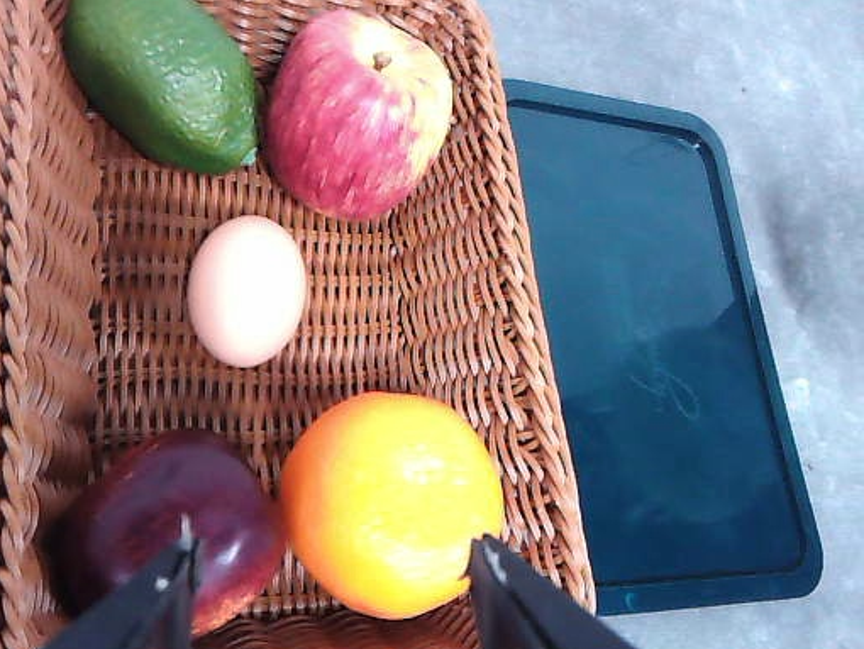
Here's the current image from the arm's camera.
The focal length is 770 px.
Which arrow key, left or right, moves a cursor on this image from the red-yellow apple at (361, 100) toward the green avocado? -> Left
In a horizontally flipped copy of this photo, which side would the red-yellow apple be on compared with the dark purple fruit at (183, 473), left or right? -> Left
